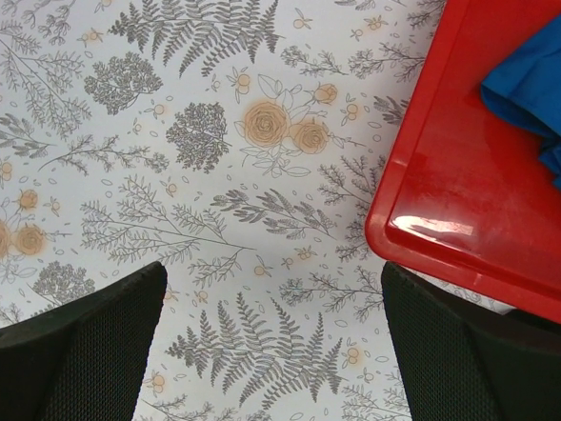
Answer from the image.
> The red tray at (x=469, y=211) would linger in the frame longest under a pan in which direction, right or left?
right
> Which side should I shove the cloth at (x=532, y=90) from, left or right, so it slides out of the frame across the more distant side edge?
right
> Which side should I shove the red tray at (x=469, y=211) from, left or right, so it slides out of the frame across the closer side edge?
left
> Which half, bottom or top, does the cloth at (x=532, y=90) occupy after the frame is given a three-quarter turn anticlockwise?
bottom
